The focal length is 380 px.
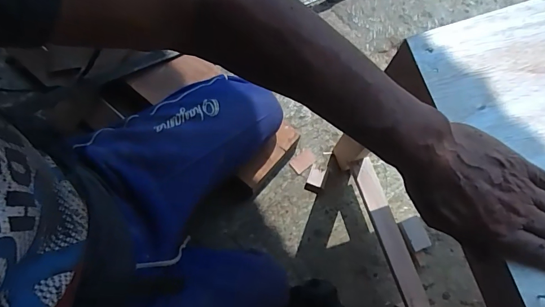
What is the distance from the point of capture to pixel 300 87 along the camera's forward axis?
0.304 m

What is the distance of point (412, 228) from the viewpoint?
30.76 inches

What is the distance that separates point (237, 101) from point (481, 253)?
43.3cm

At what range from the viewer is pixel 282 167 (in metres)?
0.827

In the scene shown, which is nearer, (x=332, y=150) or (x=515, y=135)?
(x=515, y=135)

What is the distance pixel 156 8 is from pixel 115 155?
13.86 inches

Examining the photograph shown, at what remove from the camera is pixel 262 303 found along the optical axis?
25.31 inches

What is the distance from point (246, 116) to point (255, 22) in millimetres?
379

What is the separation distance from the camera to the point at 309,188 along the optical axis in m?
0.814

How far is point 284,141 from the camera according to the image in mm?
781

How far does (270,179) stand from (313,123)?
161 millimetres

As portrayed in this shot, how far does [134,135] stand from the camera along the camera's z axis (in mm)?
571

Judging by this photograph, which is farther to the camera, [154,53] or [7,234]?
[154,53]

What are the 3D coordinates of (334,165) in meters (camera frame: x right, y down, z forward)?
(0.135, 0.027, 0.827)

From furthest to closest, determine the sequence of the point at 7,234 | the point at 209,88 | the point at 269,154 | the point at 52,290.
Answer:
the point at 269,154 > the point at 209,88 > the point at 52,290 > the point at 7,234

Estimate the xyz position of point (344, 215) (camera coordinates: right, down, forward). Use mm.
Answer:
(155, 133, 806)

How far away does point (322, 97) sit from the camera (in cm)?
30.3

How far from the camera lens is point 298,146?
0.843 m

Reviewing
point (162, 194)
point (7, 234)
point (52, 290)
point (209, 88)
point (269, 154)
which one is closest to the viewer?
point (7, 234)

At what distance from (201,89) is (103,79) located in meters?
0.271

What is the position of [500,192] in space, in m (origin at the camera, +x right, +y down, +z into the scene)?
(0.189, 0.033, 0.312)

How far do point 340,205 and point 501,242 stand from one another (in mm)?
498

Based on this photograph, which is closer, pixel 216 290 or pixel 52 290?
pixel 52 290
